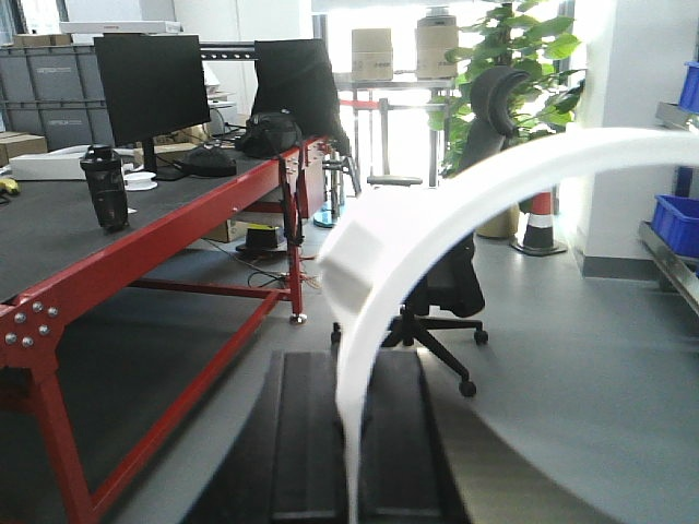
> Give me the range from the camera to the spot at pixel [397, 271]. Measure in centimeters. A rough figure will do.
About 9 centimeters.
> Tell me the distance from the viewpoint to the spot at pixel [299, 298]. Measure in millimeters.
The spot at pixel [299, 298] sits about 2386 millimeters away.
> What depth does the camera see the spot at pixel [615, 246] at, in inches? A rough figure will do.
102 inches from the camera.
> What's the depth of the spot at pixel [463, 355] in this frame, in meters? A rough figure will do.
About 2.12 meters.
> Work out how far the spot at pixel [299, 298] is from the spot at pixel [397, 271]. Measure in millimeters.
~2322 millimeters
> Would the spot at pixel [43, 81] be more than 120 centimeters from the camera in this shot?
Yes
